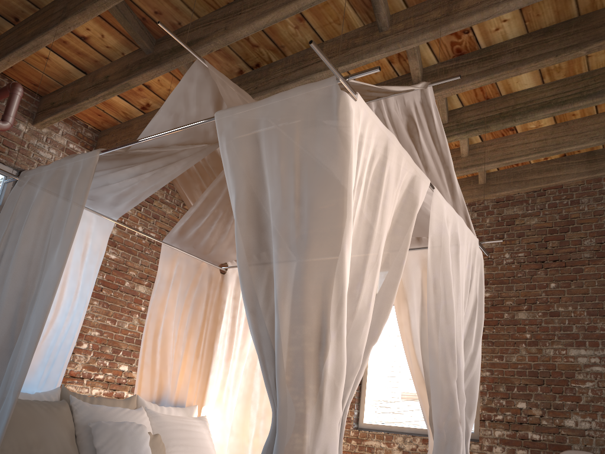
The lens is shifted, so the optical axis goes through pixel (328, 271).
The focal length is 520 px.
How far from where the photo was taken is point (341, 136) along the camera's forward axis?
73.4 inches

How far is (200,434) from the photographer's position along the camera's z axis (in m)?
3.80

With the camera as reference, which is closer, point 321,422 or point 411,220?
point 321,422

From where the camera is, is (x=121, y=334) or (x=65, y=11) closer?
(x=65, y=11)

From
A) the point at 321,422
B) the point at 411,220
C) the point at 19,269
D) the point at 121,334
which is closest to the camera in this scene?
the point at 321,422

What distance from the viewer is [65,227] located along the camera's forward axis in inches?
101

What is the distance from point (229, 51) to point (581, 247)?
3.44m

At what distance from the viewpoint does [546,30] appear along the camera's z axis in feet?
11.5

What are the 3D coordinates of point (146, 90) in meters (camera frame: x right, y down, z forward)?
(-1.54, -1.53, 4.39)

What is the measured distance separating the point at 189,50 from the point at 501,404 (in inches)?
150

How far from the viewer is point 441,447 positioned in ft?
9.28

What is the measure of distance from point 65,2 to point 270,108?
7.49 feet

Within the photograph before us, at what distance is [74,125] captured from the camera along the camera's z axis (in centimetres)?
482

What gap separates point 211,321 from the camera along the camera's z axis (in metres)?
4.40

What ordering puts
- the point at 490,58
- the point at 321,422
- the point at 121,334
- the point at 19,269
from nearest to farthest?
the point at 321,422 < the point at 19,269 < the point at 490,58 < the point at 121,334

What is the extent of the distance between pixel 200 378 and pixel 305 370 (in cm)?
282

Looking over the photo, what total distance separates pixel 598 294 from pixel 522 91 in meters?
1.85

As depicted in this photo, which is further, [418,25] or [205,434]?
[205,434]

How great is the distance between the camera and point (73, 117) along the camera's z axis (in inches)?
190

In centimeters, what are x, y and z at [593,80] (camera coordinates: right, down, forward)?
(194, -141, 383)

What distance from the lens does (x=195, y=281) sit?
4.25 meters

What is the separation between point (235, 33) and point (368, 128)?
176 cm

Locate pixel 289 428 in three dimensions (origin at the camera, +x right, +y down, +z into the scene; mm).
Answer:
(-121, 498, 1657)
